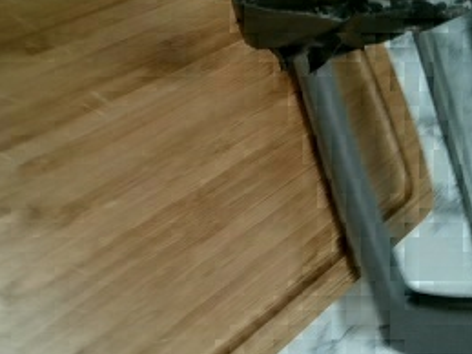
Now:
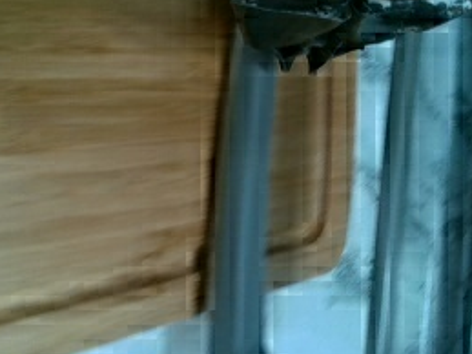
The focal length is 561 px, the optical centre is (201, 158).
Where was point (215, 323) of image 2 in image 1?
[371, 281]
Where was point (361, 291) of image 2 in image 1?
[454, 208]
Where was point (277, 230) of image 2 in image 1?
[384, 201]
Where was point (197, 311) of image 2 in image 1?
[355, 279]
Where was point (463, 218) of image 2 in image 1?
out of view
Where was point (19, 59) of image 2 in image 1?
[192, 178]
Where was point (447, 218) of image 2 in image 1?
out of view
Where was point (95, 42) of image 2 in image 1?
[226, 143]
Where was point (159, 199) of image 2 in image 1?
[302, 220]
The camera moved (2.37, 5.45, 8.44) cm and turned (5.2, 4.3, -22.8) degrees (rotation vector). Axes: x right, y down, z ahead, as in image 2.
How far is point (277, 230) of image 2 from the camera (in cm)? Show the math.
Same point in image 1: (384, 201)
Lens distortion: small
With the camera's turn undone = (384, 201) rotated by (-5.2, -4.3, 22.8) degrees = (302, 310)
Disparity in y = 310 - 230 = 80 px
Pixels from centre = 310 - 158 = 152 px
Depth = (focal length * move down - pixels from centre * move ahead) / disparity = (561 * 5.45 - 152 * 8.44) / 80 = (3057.45 - 1282.88) / 80 = 1774.57 / 80 = 22.2 cm
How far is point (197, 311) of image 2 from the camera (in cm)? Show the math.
Same point in image 1: (355, 279)
Lens distortion: small
With the camera's turn undone = (355, 279) rotated by (-5.2, -4.3, 22.8) degrees = (246, 373)
Disparity in y = 373 - 311 = 62 px
Pixels from centre = 373 - 158 = 215 px
Depth = (focal length * move down - pixels from centre * move ahead) / disparity = (561 * 5.45 - 215 * 8.44) / 62 = (3057.45 - 1814.6) / 62 = 1242.85 / 62 = 20.0 cm
